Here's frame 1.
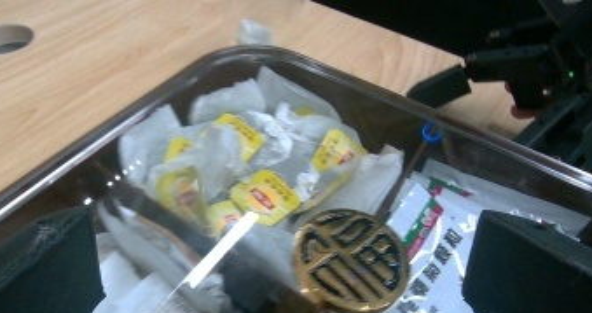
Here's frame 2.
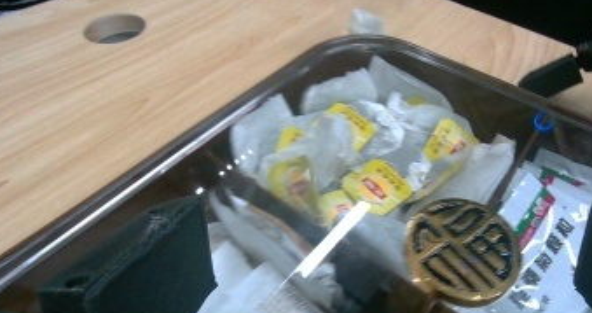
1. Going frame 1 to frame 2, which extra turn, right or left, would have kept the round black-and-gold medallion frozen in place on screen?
right
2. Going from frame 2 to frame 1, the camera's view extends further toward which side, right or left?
right
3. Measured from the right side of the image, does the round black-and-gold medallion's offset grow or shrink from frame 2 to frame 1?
grow
